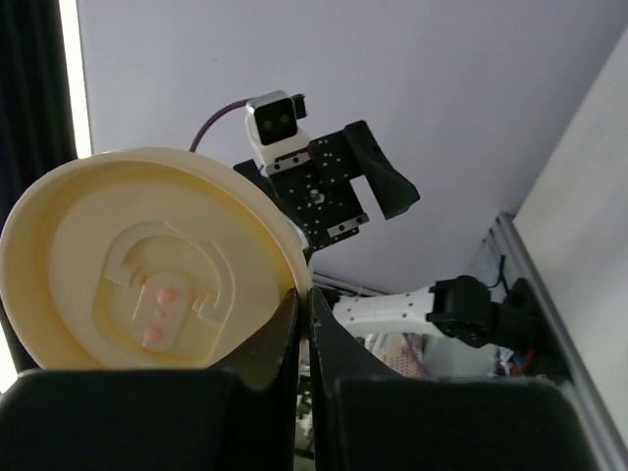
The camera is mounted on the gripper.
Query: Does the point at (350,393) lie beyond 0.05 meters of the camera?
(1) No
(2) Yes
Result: (1) No
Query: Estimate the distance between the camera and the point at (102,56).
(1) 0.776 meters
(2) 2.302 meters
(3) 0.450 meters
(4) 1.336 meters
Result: (1) 0.776 meters
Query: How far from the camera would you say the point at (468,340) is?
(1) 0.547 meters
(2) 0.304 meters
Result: (1) 0.547 meters
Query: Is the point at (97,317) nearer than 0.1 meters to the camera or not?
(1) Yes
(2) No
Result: (2) No
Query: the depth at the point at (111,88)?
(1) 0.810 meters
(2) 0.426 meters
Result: (1) 0.810 meters
